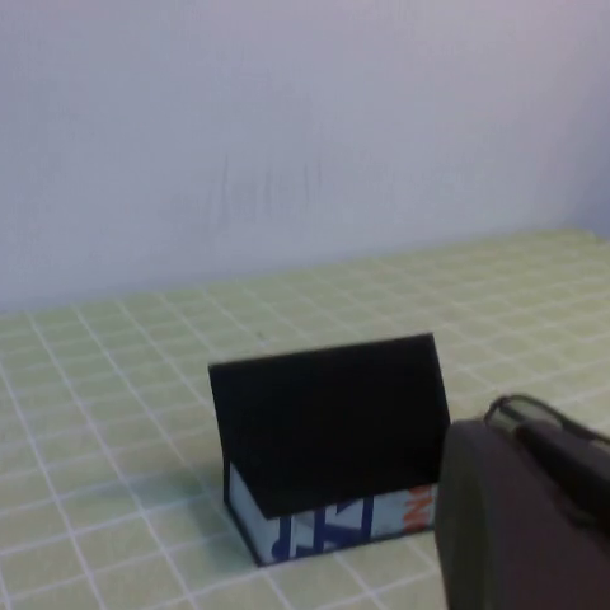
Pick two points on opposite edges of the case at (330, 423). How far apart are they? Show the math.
Physical size ≈ 13.0 cm
Edge pixels: (320, 348), (349, 547)
Size in the image = sqrt((349 - 320)^2 + (547 - 348)^2) = 201 px
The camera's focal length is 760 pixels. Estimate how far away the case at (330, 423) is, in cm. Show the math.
Depth = focal length * physical size / size in the image = 760 * 13.0 / 201 = 49.2 cm
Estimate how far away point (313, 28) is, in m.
0.823
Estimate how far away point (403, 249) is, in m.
0.982
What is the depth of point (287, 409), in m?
0.511
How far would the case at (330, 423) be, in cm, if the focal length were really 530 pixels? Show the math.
Depth = focal length * physical size / size in the image = 530 * 13.0 / 201 = 34.3 cm
